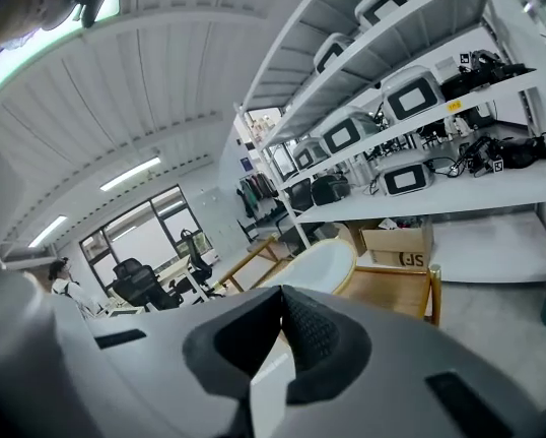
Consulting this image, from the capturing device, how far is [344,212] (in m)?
1.06

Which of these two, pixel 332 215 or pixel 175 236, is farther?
pixel 175 236

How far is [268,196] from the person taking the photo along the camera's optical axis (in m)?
4.67

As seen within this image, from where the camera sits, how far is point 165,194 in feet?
13.08

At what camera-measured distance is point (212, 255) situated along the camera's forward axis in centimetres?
413.9

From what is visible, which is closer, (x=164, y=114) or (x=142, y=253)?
(x=164, y=114)

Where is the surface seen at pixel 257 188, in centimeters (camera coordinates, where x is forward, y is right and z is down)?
(450.1, -47.3, -90.0)

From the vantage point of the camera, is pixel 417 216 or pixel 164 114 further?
pixel 164 114

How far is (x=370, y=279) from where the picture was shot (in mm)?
366

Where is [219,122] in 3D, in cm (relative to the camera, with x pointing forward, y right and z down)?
(265.0, -107.0, -188.3)

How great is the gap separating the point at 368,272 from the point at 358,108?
91.4cm

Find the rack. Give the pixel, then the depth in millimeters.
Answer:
(396,289), 288 millimeters

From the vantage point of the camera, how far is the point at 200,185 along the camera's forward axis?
166.21 inches

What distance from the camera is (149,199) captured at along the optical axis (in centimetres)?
372.0

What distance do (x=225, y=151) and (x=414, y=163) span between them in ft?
16.26

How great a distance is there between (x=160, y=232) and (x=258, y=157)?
13.174 ft

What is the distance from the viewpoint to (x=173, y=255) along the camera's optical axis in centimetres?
397.6

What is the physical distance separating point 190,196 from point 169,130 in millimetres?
2160
